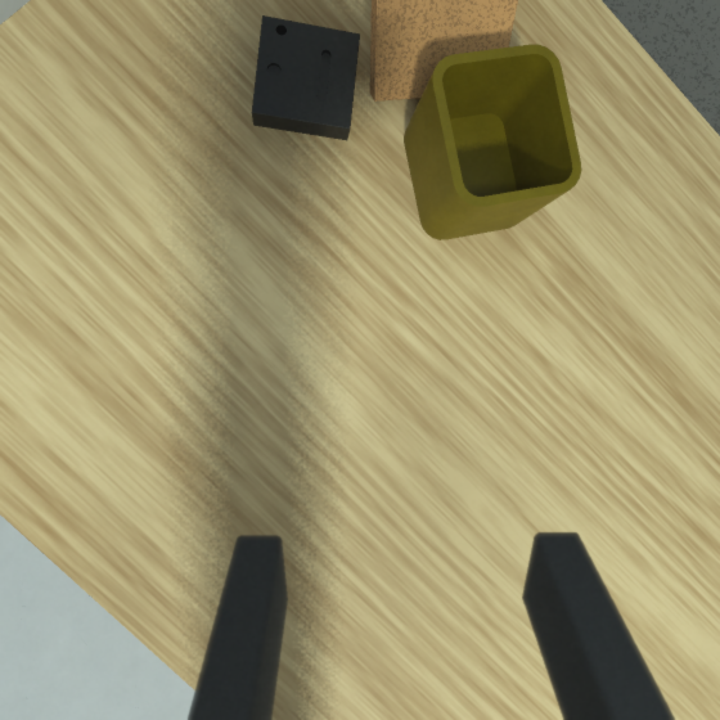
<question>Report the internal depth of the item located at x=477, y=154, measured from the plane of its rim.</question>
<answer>Around 8.6 centimeters</answer>
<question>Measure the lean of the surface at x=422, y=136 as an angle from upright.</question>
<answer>Around 0 deg</answer>
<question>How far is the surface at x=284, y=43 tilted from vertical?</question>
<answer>Around 90 deg</answer>
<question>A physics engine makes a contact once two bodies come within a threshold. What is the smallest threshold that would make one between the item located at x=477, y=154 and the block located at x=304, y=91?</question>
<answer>Around 4.8 centimeters</answer>
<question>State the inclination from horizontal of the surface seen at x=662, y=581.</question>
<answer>Around 0 deg</answer>
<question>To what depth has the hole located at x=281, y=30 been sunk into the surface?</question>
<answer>Around 0.8 centimeters</answer>
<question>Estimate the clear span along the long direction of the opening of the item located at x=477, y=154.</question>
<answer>Around 9.4 centimeters</answer>
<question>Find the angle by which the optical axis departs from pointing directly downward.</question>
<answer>Around 8 deg</answer>
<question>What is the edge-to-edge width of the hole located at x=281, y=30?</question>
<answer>Around 0.9 centimeters</answer>
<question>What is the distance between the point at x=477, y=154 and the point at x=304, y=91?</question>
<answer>Around 15.7 centimeters</answer>
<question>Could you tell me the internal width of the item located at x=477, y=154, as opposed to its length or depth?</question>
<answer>Around 8.3 centimeters</answer>
